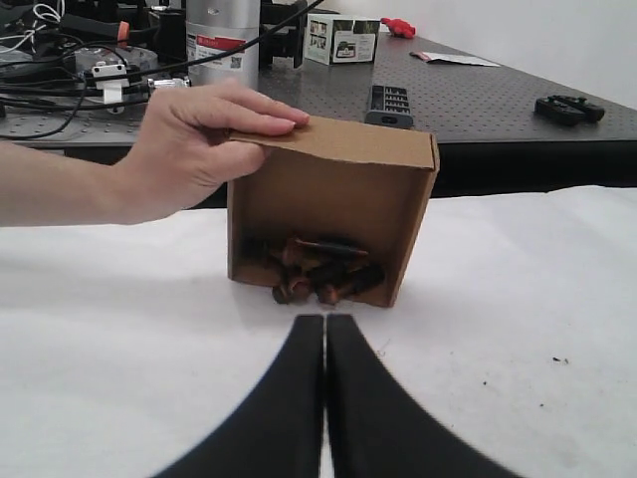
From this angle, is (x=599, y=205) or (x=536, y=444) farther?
(x=599, y=205)

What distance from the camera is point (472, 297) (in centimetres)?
44.5

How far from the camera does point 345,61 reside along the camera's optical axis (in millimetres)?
1013

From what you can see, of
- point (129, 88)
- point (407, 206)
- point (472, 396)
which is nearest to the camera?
point (472, 396)

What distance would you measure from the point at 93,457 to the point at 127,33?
0.568 meters

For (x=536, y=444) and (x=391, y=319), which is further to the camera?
(x=391, y=319)

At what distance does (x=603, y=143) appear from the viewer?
74.6cm

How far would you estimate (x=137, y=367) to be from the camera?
0.336m

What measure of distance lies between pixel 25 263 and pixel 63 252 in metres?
0.031

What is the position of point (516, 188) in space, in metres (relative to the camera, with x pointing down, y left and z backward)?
(-0.043, -0.285, -0.715)

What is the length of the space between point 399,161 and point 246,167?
0.335 ft

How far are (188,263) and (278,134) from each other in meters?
0.177

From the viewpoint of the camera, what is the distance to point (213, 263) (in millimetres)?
456

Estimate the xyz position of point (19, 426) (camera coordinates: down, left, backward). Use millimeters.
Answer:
(121, 174, -288)

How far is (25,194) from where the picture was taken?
339 mm

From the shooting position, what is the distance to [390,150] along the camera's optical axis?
33.7 cm

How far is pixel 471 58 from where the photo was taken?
49.67 inches

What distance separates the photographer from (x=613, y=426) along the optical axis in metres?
0.326

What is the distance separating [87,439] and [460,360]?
254mm

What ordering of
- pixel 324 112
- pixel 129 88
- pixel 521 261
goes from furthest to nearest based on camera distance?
pixel 324 112, pixel 129 88, pixel 521 261

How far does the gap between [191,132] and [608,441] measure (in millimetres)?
334

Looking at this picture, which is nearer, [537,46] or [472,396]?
[472,396]

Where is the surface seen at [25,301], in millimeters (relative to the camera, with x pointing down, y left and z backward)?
(65, 229, -387)
